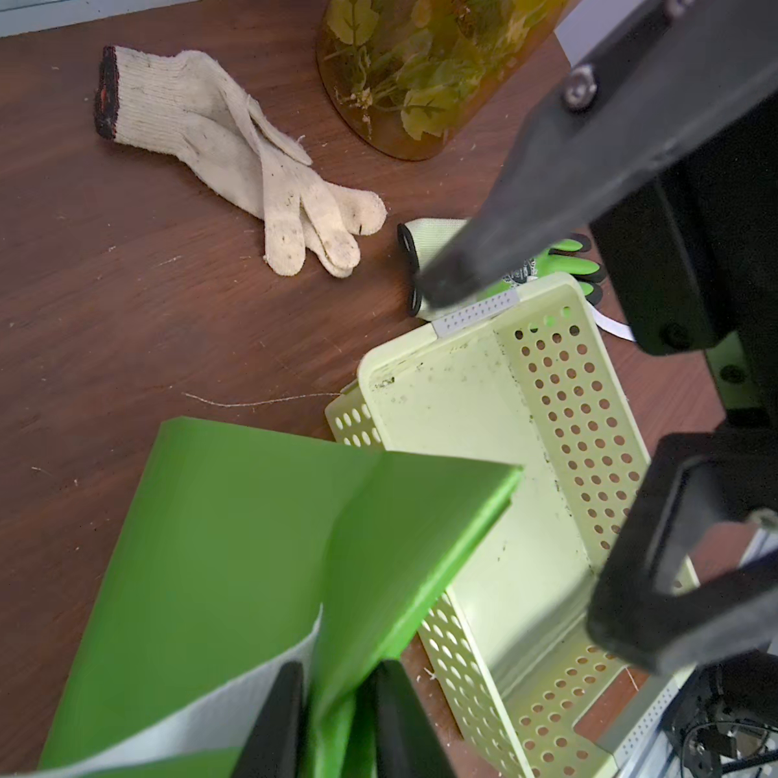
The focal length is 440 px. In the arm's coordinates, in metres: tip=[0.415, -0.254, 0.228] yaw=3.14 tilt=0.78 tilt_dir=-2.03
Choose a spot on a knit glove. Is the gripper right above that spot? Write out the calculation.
Knit glove: at (243, 144)
Going straight down, the gripper lands at: (332, 666)
Error right in the image ≈ 0.008 m (measured parallel to the ground, though from here the point appears left of the landing spot)
Error up in the image ≈ 0.280 m
Image right, in the arm's axes = (cos(yaw), sin(yaw)) = (cos(3.14), sin(3.14)) = (-1.000, 0.002)
Image up, in the arm's axes = (-sin(yaw), cos(yaw)) = (-0.002, -1.000)
Move = error right * image right + error up * image up = 0.008 * (-1.000, 0.002) + 0.280 * (-0.002, -1.000) = (-0.009, -0.280) m
Target = tip + move = (0.415, -0.254) + (-0.009, -0.280) = (0.406, -0.534) m
Length of the move = sqrt((-0.009)^2 + (-0.280)^2) = 0.280 m
Lined up (within 0.02 m)? 0.280 >= 0.02, so no
